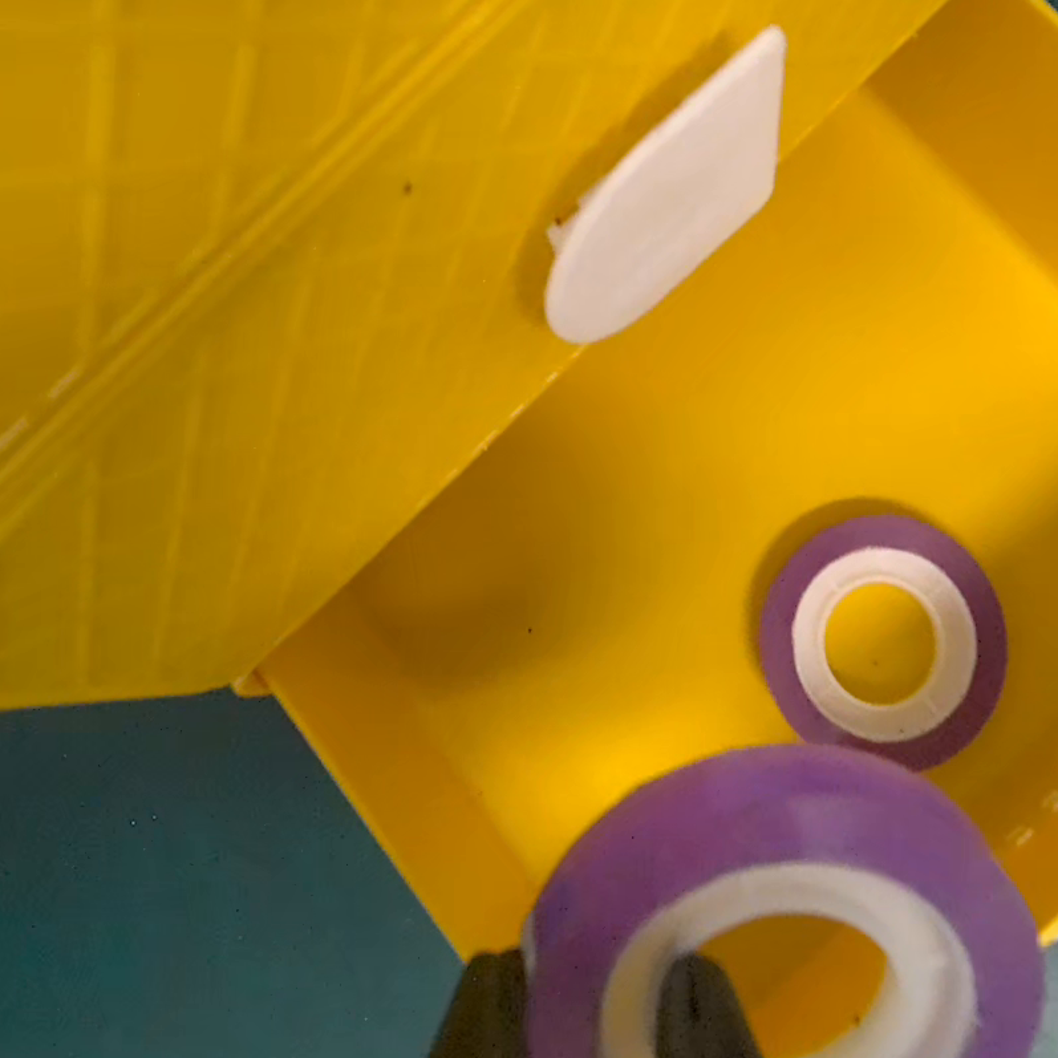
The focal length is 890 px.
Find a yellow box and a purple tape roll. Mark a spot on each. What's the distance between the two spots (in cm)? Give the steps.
Yellow box: pixel (1013, 328), depth ≈ 20.5 cm
Purple tape roll: pixel (880, 550), depth ≈ 19.5 cm
Gap in the image plane ≈ 5.8 cm
Depth gap = 20.5 - 19.5 = 1.0 cm
Total distance = √(gap in the image plane² + depth gap²) = √(5.8² + 1.0²) = 5.9 cm
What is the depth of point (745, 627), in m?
0.203
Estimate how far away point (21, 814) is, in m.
0.226
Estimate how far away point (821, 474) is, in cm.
20.6
